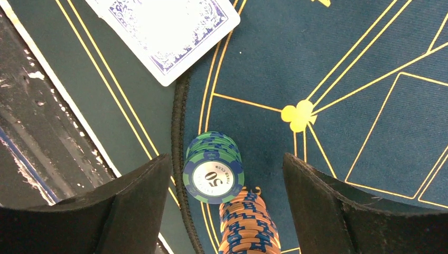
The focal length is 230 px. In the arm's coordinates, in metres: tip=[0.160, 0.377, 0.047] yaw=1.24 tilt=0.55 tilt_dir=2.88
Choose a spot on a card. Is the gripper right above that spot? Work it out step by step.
Card: at (170, 30)
Going straight down, the gripper lands at: (225, 170)
Offset right in the picture ≈ -0.033 m
Offset up in the picture ≈ 0.086 m
Picture right, in the arm's axes = (cos(yaw), sin(yaw)) = (cos(1.24), sin(1.24)) = (0.325, 0.946)
Picture up, in the arm's axes = (-sin(yaw), cos(yaw)) = (-0.946, 0.325)
Move = offset right * picture right + offset up * picture up = -0.033 * (0.325, 0.946) + 0.086 * (-0.946, 0.325) = (-0.092, -0.003) m
Goal = tip + move = (0.160, 0.377) + (-0.092, -0.003) = (0.068, 0.374) m
Length of the move = sqrt((-0.092)^2 + (-0.003)^2) = 0.092 m
Lined up (within 0.02 m)? 0.092 >= 0.02, so no
